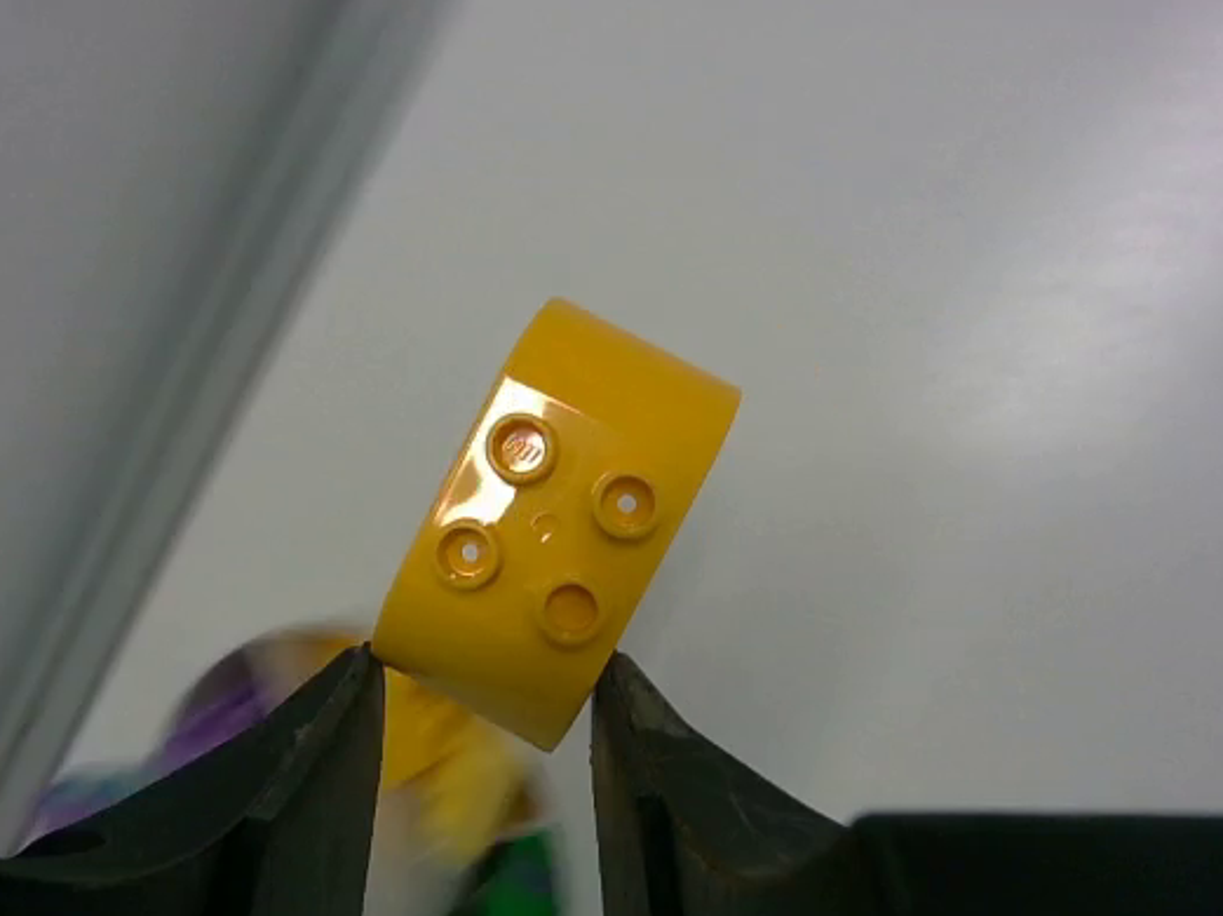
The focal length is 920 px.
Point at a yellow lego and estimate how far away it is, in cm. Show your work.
Location: (573, 482)
Opposite edges: (458, 701), (645, 343)
Size in pixels = sqrt((645 - 458)^2 + (701 - 343)^2) = 404 px
True size: about 5.6 cm
Distance from the camera = focal length * true size / size in pixels = 920 * 5.6 / 404 = 12.8 cm
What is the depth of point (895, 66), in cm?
27.2
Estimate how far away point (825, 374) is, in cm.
28.7
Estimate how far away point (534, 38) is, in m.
0.312
